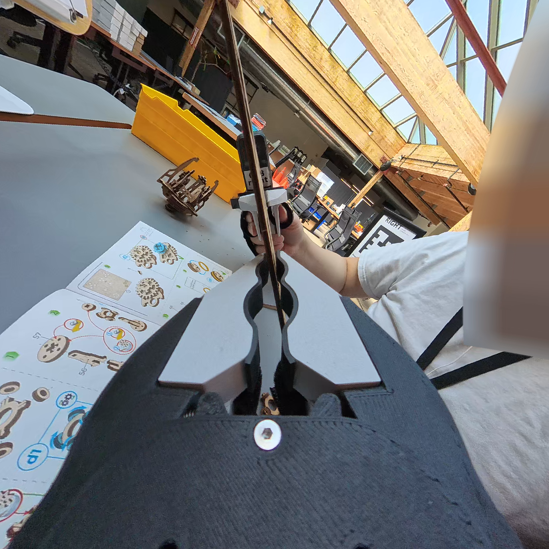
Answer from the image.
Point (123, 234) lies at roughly 0.267 m from the camera.
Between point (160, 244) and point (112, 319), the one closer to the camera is point (112, 319).
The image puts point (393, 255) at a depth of 0.476 m.
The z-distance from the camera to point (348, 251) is 1.096 m.
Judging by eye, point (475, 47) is 3.476 m from the camera.
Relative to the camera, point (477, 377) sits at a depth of 0.301 m.
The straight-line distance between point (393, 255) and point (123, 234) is 0.471 m.
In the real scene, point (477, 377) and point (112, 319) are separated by 0.419 m, point to point.
